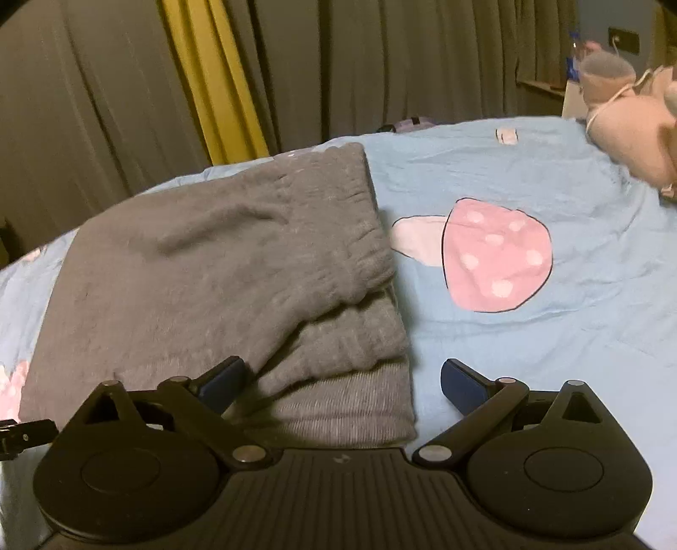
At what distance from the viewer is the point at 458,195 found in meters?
0.31

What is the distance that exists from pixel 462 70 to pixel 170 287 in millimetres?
1336

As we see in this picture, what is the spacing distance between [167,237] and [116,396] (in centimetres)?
16.0

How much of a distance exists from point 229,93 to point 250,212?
93.2 centimetres

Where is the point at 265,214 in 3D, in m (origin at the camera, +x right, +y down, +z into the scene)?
(-0.048, -0.045, 0.186)

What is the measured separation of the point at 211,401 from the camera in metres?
0.10

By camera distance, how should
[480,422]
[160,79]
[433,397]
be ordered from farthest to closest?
[160,79]
[433,397]
[480,422]

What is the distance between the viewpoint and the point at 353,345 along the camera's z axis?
0.463 ft

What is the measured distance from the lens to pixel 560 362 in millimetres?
164

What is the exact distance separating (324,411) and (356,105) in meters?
1.19

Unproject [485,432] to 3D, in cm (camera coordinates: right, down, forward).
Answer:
(3.4, 3.4, 6.3)

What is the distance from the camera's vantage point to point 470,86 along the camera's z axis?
3.376 feet

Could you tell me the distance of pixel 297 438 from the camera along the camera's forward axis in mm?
137

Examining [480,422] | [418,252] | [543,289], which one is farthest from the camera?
[418,252]

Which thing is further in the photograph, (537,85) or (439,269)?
(537,85)

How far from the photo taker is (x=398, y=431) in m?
0.14

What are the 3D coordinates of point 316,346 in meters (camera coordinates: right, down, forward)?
(-0.012, 0.027, 0.140)

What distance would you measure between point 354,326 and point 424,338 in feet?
0.25

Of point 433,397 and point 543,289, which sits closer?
point 433,397

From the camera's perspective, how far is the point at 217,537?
0.111 ft

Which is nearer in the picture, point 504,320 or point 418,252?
point 504,320

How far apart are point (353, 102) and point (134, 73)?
84.3cm

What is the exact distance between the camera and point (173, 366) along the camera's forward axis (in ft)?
0.48
